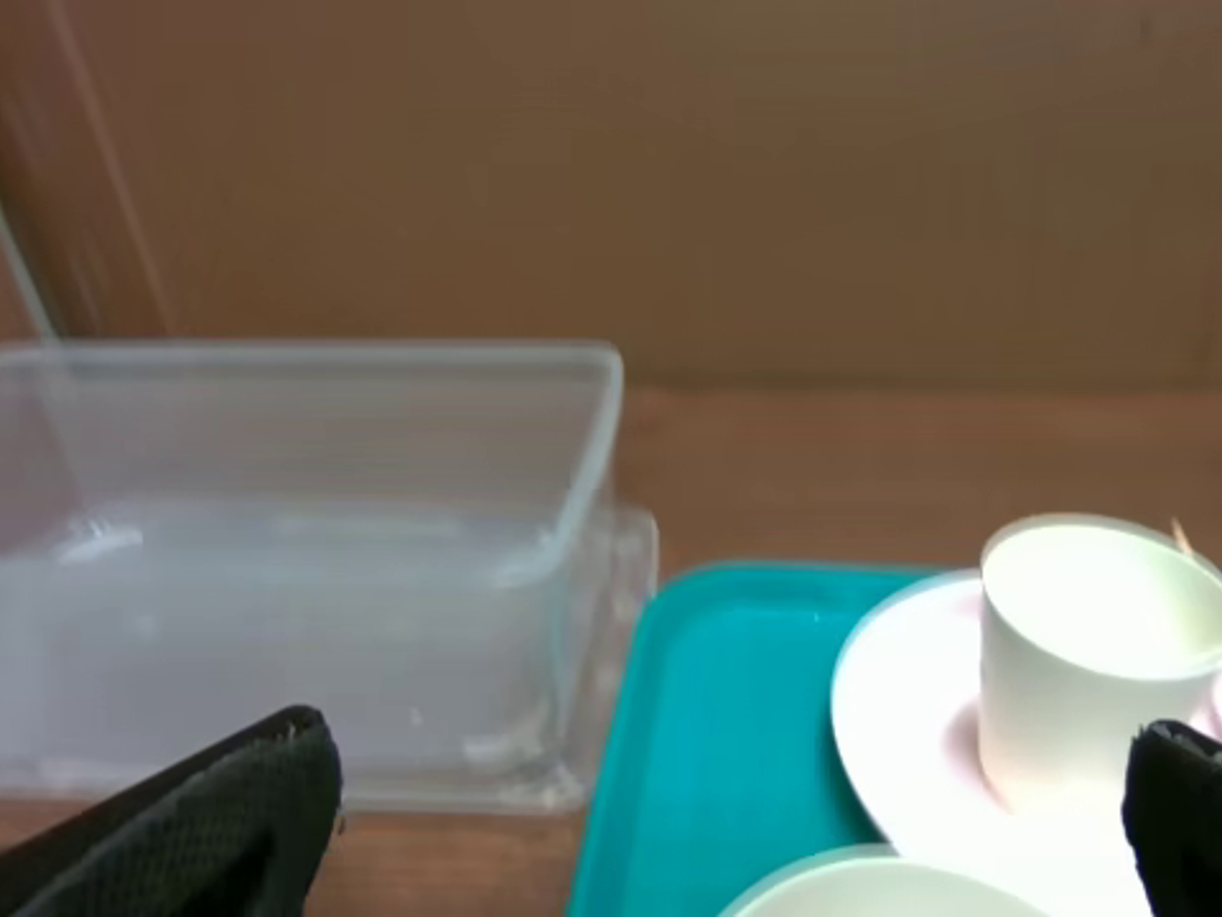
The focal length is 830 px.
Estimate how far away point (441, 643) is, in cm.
26.7
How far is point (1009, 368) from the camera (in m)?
0.61
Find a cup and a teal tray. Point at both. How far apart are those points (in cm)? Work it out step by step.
Cup: at (1116, 612), depth ≈ 28.0 cm
Teal tray: at (724, 801), depth ≈ 29.4 cm
Gap across the image ≈ 15.1 cm
Depth gap = 29.4 - 28.0 = 1.4 cm
Total distance = √(gap across the image² + depth gap²) = √(15.1² + 1.4²) = 15.2 cm
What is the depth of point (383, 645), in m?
0.27
